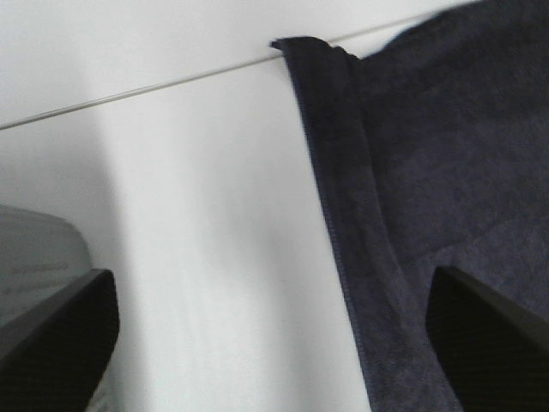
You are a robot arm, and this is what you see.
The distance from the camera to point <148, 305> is 14.3 in.
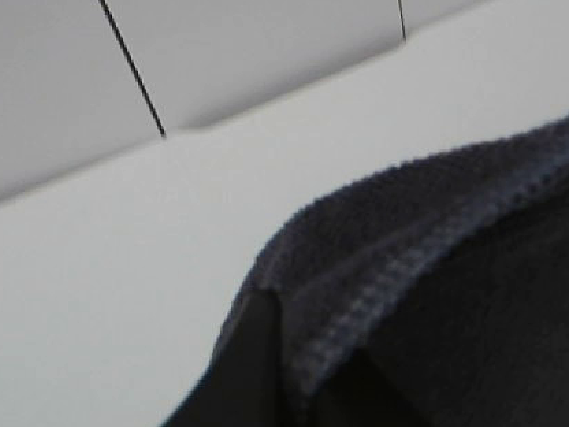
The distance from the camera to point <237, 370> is 3.6 in.
